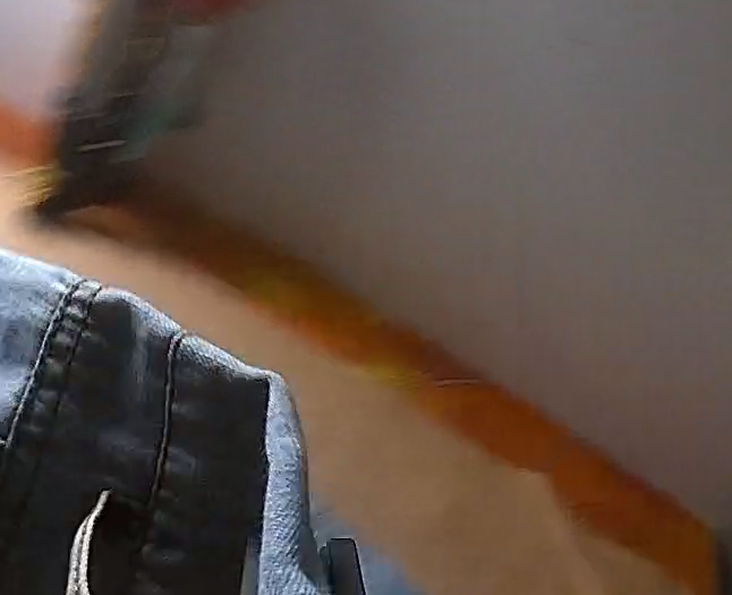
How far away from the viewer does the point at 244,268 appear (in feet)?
1.578

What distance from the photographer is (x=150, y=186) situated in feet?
1.698

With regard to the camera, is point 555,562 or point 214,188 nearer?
point 555,562

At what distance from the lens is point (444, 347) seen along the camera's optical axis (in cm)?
50.9

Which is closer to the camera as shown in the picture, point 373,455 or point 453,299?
point 373,455

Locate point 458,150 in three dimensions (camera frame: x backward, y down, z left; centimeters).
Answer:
(-46.2, -9.8, -6.2)

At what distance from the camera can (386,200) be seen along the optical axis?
492mm

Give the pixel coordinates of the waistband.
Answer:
[287, 561]

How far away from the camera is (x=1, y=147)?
0.489 m

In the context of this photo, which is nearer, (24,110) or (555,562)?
(555,562)

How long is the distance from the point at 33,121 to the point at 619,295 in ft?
1.568

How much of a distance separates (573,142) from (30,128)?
41.8 centimetres

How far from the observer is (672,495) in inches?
19.37

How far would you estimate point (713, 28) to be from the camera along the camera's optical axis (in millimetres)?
369

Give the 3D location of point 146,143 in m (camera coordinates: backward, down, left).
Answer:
(-0.487, -0.115, 0.156)

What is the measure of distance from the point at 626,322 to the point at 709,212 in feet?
0.324

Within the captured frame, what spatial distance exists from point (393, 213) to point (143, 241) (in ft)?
0.570

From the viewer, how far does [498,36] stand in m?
0.420
